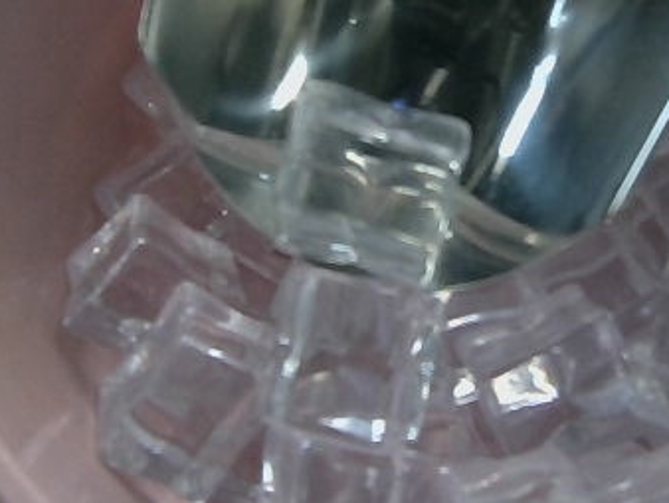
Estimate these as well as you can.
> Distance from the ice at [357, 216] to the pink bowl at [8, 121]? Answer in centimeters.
Approximately 7.1 cm.
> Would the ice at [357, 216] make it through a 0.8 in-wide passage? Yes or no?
No
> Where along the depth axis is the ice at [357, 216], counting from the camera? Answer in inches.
Roughly 6.6 in from the viewpoint.
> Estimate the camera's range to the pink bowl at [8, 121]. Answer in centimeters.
17.7 cm, roughly.
